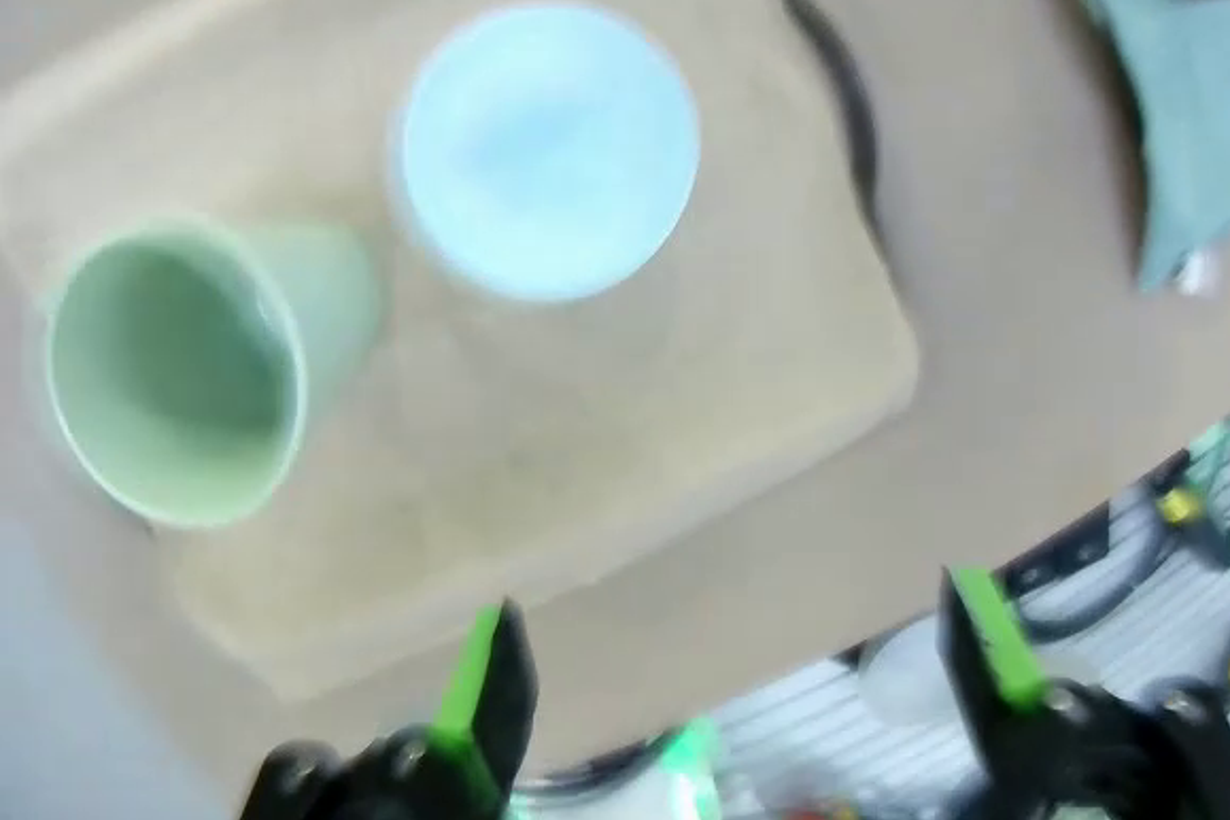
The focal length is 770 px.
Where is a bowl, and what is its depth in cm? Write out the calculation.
Pixel: (549, 149)
Edge pixels: (396, 152), (697, 152)
Span in pixels = 697 - 396 = 301 px
Real span ≈ 11.6 cm
Depth = focal length * real span / span in pixels = 770 * 11.6 / 301 = 29.7 cm
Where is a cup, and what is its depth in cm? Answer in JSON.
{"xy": [171, 368], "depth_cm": 23.2}
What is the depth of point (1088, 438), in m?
0.427
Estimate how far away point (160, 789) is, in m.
0.370
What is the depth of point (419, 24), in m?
0.309
